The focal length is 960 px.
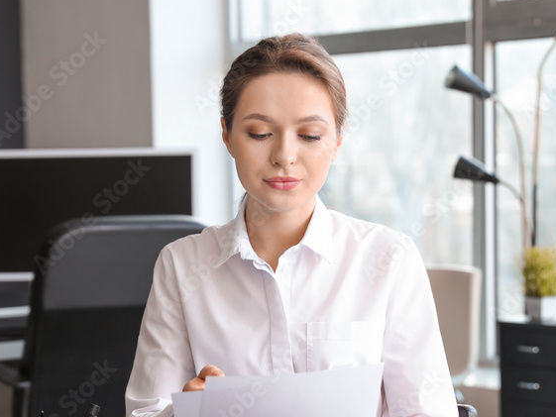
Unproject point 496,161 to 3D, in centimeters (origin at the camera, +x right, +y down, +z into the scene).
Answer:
(83, -18, 365)

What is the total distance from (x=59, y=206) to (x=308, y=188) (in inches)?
93.9

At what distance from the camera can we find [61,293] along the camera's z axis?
2.41 metres

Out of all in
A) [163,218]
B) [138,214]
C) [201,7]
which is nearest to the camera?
[163,218]

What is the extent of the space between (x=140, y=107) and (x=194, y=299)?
2.79 metres

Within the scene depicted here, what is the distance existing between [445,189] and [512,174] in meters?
0.29

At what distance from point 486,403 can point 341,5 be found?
70.7 inches

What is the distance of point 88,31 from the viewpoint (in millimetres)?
4482

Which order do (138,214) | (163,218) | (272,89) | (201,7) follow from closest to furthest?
(272,89) < (163,218) < (138,214) < (201,7)

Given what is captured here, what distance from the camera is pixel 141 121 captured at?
4.29m

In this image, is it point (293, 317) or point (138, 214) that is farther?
point (138, 214)

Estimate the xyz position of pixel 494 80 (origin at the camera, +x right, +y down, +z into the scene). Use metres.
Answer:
(0.81, -0.48, 3.63)

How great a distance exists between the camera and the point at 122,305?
8.16 feet

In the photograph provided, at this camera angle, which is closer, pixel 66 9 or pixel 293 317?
pixel 293 317

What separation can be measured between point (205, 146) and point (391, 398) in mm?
3051

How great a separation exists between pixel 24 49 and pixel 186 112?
991 millimetres

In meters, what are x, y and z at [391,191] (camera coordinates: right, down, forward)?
(0.47, -0.07, 3.96)

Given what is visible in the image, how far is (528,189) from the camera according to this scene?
3.58 meters

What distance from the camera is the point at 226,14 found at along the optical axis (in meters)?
4.52

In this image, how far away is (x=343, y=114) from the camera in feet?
5.35

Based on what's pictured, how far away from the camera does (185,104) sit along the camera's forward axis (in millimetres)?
4364

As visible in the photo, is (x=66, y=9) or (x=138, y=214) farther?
(x=66, y=9)

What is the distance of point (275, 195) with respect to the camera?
1.50m
